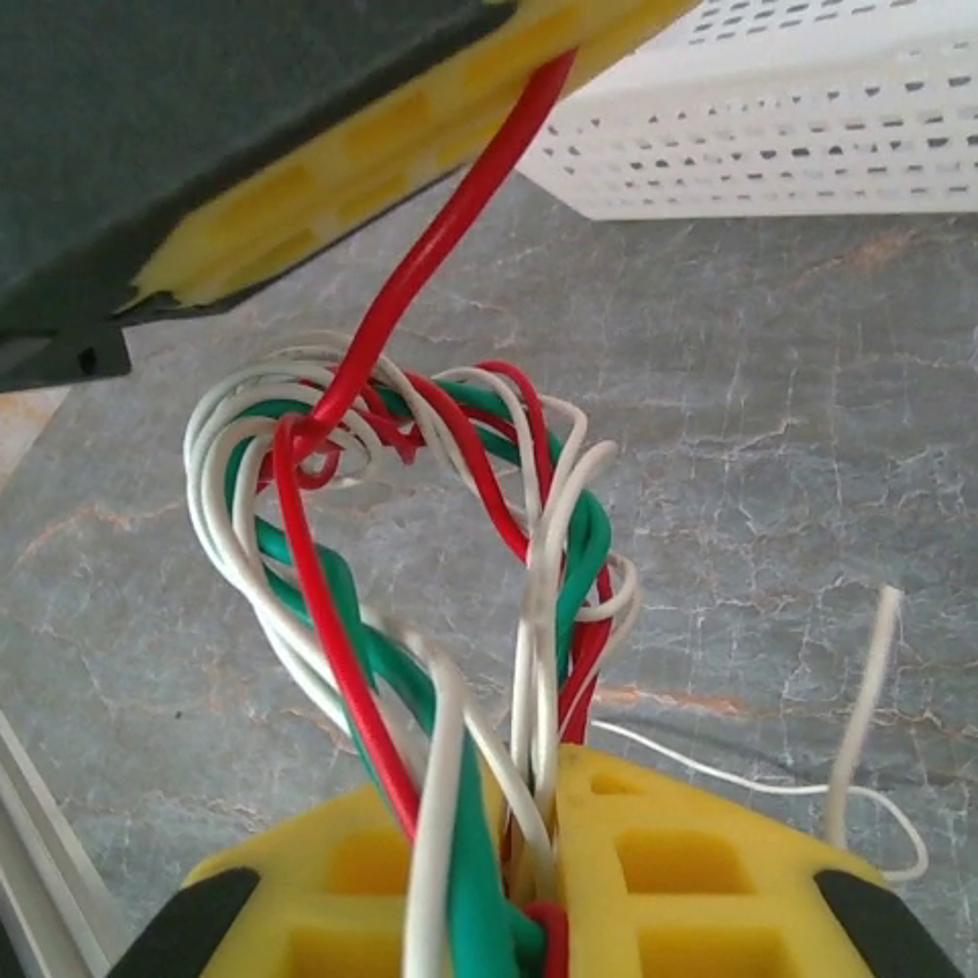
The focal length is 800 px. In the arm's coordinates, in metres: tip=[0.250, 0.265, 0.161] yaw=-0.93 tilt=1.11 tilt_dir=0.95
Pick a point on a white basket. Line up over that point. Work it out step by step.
White basket: at (767, 106)
Going straight down, the gripper lands at: (537, 781)
Offset right in the picture ~ 0.038 m
Offset up in the picture ~ 0.195 m
Picture right, in the arm's axes = (cos(yaw), sin(yaw)) = (cos(-0.93), sin(-0.93)) = (0.598, -0.802)
Picture up, in the arm's axes = (-sin(yaw), cos(yaw)) = (0.802, 0.598)
Move = offset right * picture right + offset up * picture up = 0.038 * (0.598, -0.802) + 0.195 * (0.802, 0.598) = (0.179, 0.086) m
Target = tip + move = (0.250, 0.265) + (0.179, 0.086) = (0.429, 0.351) m
Length of the move = sqrt(0.179**2 + 0.086**2) = 0.199 m
Lined up to begin with (within 0.02 m)? 0.199 >= 0.02, so no
